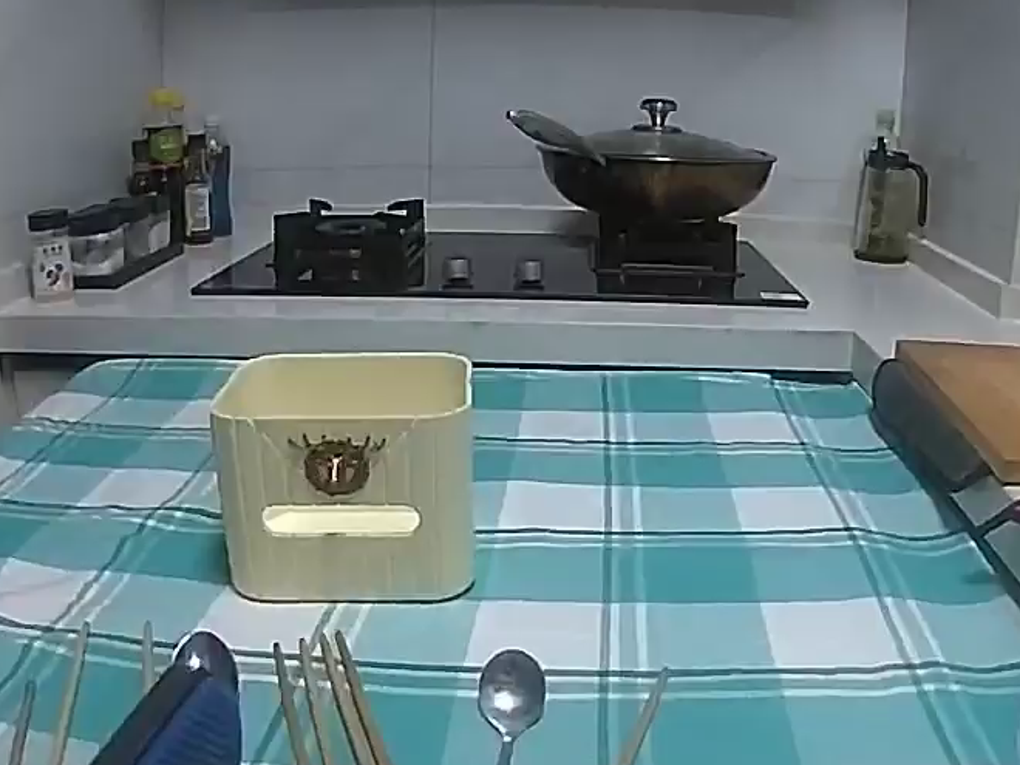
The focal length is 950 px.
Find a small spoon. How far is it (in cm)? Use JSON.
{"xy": [509, 683], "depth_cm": 47.0}
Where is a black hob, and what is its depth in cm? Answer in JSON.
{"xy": [320, 251], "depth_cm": 119.2}
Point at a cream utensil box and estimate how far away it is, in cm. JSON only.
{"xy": [337, 453], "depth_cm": 53.2}
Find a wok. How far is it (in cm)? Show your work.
Location: (656, 167)
Endpoints: (543, 159), (773, 159)
Size in pixels = 773 - 543 = 230 px
True size ≈ 29.6 cm
Depth = focal length · true size / size in pixels = 950 · 29.6 / 230 = 122.3 cm
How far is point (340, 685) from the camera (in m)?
0.480
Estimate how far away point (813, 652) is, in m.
0.536
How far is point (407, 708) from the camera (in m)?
0.472
